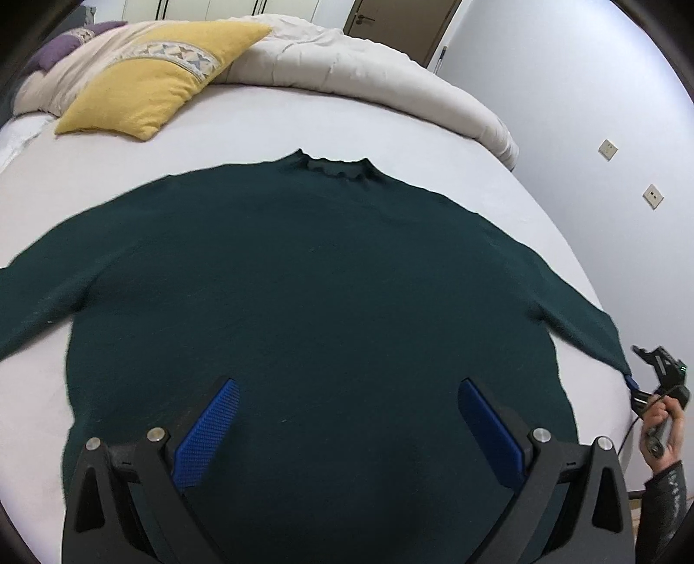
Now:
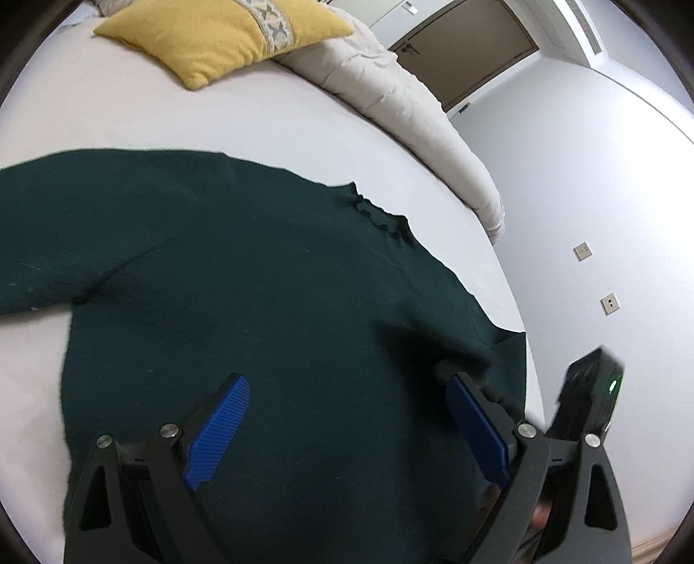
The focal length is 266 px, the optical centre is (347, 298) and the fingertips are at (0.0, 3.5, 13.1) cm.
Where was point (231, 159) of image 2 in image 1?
[176, 176]
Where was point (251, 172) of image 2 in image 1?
[194, 178]
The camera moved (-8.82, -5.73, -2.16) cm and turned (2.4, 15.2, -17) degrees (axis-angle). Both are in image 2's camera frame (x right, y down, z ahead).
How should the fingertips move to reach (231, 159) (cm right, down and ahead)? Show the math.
Same point in image 1: (176, 176)
Lens distortion: too large to triangulate
Depth by eye ~ 20.6 cm
Right of the camera ~ -10.8 cm
Down from the camera ~ -13.0 cm
Offset = (right, down, depth) - fingertips = (-10.8, -13.0, 20.6) - (0.0, 3.5, 13.1) = (-10.8, -16.5, 7.5) cm
Would closing now pinch that exact spot? no
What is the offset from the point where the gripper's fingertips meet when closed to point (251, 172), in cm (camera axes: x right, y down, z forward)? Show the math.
Same point in image 1: (194, 178)
Lens distortion: too large to triangulate
Depth by eye ~ 21.7 cm
Right of the camera ~ -9.0 cm
Down from the camera ~ -11.8 cm
Offset = (right, down, depth) - fingertips = (-9.0, -11.8, 21.7) - (0.0, 3.5, 13.1) = (-9.0, -15.3, 8.6) cm
Would closing now pinch that exact spot? no
